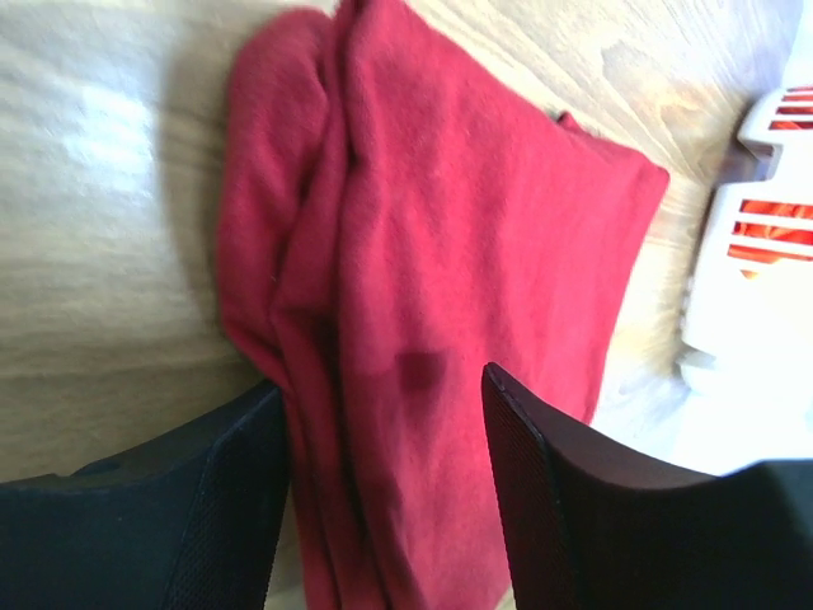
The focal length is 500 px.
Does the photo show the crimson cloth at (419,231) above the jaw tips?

Yes.

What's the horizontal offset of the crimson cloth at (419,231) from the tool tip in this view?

Just about 0.4 inches to the right.

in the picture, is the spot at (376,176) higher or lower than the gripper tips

In the picture, the spot at (376,176) appears higher than the gripper tips.

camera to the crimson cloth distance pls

The camera is 5.8 inches from the crimson cloth.

